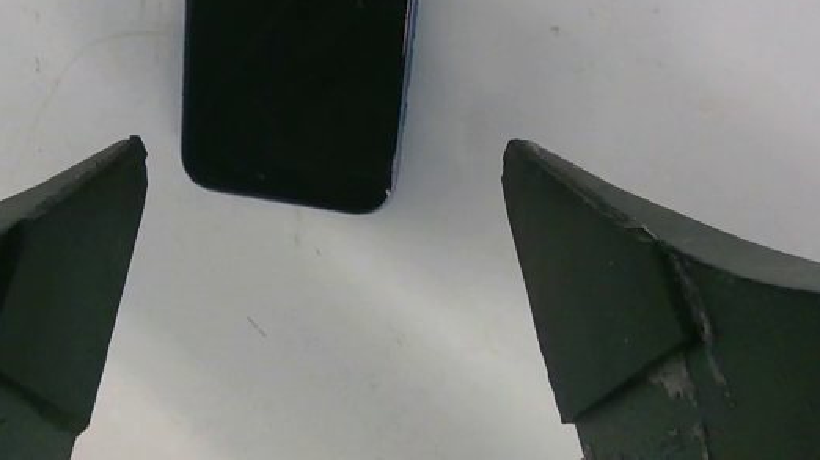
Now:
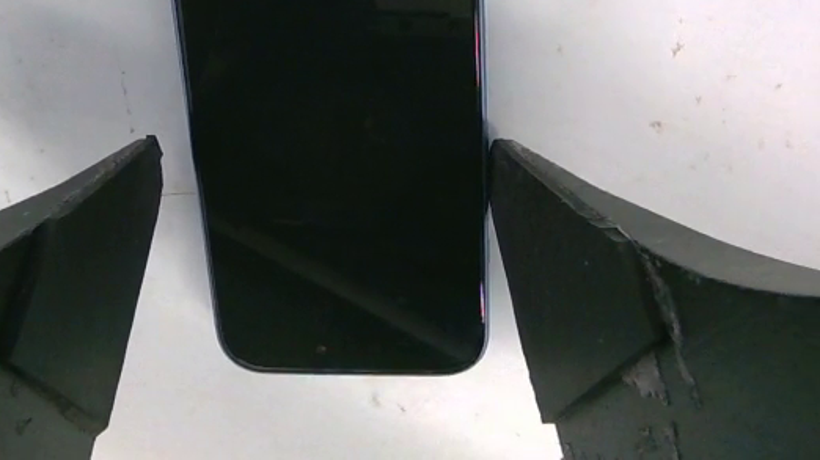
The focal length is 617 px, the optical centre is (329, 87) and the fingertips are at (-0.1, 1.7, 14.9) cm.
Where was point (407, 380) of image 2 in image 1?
[324, 224]
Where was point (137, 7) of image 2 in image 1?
out of view
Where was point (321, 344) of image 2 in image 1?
[261, 173]
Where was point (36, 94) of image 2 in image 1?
out of view
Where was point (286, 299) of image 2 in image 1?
[239, 130]
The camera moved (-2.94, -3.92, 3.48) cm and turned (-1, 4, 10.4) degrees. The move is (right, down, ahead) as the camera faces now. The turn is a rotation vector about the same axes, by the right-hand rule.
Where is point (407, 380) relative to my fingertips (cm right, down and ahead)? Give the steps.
Match in image 1: (324, 224)
Lens distortion: small
Corrected for the turn = (324, 224) rotated by (1, -4, -10.4) degrees = (305, 216)
Shift in y = 216 - 380 = -164 px
Pixels from centre = 216 - 87 = 129 px
Depth = (focal length · move down - pixels from centre · move ahead) / shift = (617 · (-3.92) - 129 · 3.48) / (-164) = (-2418.64 - 448.92) / (-164) = -2867.56 / (-164) = 17.5 cm
Right of the camera = (x - centre x) · depth / focal length = (407 - 329) · 17.5 / 617 = 2.2 cm
Down from the camera = (y - centre y) · depth / focal length = (380 - 87) · 17.5 / 617 = 8.3 cm
Offset = (right, down, depth) - fingertips = (2.2, 8.3, 17.5) - (-0.1, 1.7, 14.9) = (2.3, 6.6, 2.6) cm
If I closed now, would that point be between the fingertips? no
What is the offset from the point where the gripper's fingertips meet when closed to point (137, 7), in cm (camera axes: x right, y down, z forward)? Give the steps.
Match in image 1: out of view, so can't triangulate
Depth ≈ 15.4 cm
Right of the camera = (x - centre x) · depth / focal length = (137 - 329) · 15.4 / 617 = -4.8 cm
Down from the camera = (y - centre y) · depth / focal length = (7 - 87) · 15.4 / 617 = -2.0 cm
Offset = (right, down, depth) - fingertips = (-4.8, -2.0, 15.4) - (-0.1, 1.7, 14.9) = (-4.7, -3.7, 0.5) cm
If I closed now, would that point be between the fingertips? no
